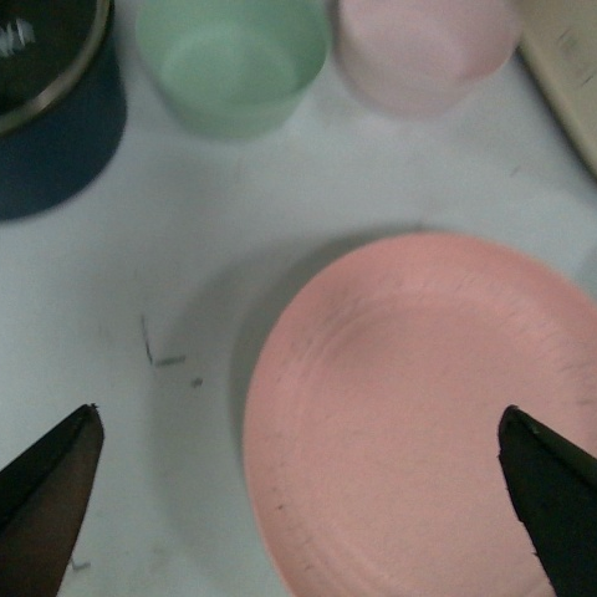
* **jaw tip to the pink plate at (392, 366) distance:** 189 millimetres
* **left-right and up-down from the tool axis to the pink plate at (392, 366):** 73 millimetres to the right, 97 millimetres down
